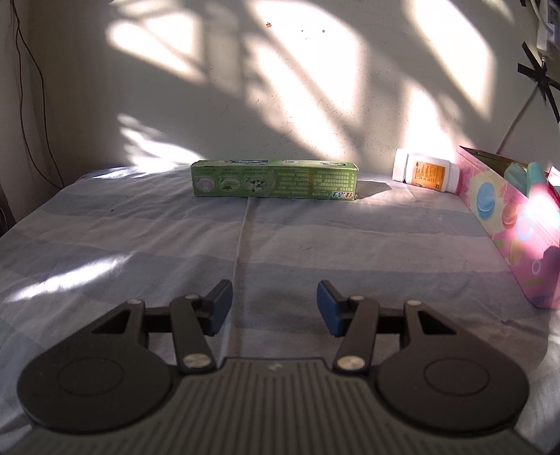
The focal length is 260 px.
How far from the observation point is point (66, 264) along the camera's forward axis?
19.9 cm

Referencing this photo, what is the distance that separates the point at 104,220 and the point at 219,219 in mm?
149

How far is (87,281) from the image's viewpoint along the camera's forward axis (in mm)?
183

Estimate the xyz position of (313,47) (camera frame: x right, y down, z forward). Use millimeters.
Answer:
(57, -252, 305)

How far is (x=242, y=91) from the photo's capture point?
1.153ft

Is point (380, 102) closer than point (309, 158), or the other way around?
point (380, 102)

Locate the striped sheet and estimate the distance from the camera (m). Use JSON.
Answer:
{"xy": [139, 238], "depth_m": 0.237}

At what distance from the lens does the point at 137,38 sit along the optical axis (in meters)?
0.298

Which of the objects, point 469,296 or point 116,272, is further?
point 116,272

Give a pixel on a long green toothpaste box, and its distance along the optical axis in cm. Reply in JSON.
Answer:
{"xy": [275, 182], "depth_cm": 30.1}

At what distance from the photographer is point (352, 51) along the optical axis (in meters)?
0.301

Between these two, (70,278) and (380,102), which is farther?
(380,102)

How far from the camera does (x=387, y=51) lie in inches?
11.51

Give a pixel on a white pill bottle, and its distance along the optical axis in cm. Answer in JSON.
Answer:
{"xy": [426, 173], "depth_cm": 32.7}

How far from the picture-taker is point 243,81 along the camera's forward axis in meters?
0.343

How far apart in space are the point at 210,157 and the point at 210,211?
0.171 metres

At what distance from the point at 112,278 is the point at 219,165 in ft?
0.581

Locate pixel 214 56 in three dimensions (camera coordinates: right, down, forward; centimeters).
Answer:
(-8.8, -25.1, 32.1)

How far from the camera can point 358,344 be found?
0.068 m

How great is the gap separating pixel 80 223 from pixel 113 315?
26.4cm

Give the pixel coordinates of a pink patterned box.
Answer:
(507, 217)
